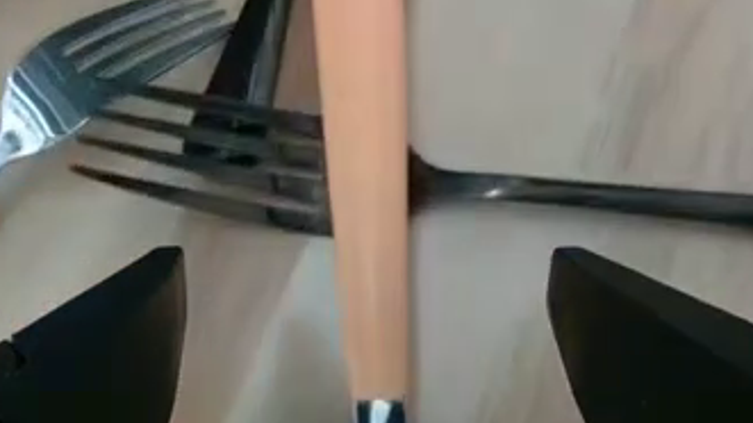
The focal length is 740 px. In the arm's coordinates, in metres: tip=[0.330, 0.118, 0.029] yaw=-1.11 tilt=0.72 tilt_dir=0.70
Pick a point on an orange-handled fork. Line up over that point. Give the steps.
Orange-handled fork: pixel (358, 146)
Where the gripper would land: (389, 308)
Offset right in the image ≈ -0.005 m
Offset up in the image ≈ 0.031 m
Image right, in the arm's axes = (cos(yaw), sin(yaw)) = (cos(-1.11), sin(-1.11)) = (0.445, -0.896)
Image up, in the arm's axes = (-sin(yaw), cos(yaw)) = (0.896, 0.445)
Move = offset right * image right + offset up * image up = -0.005 * (0.445, -0.896) + 0.031 * (0.896, 0.445) = (0.026, 0.018) m
New position = tip + move = (0.330, 0.118) + (0.026, 0.018) = (0.356, 0.136) m
Distance to move = sqrt(0.026^2 + 0.018^2) = 0.032 m
Lined up before the move (within 0.02 m)? 0.032 >= 0.02, so no
